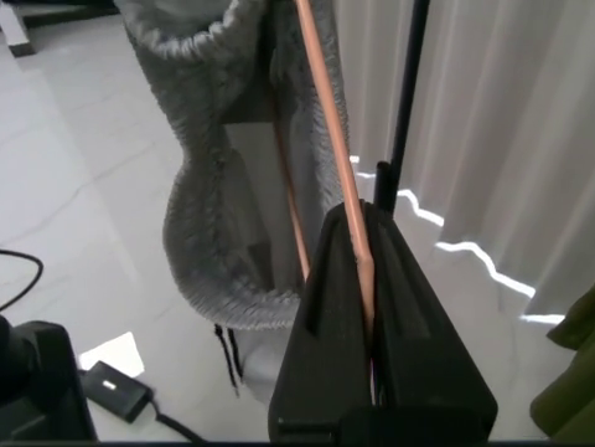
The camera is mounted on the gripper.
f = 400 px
pixel (532, 332) depth value: 131 centimeters
lens-to-pixel (124, 328) distance: 136 centimeters
pixel (513, 257) distance from viewpoint: 138 centimeters
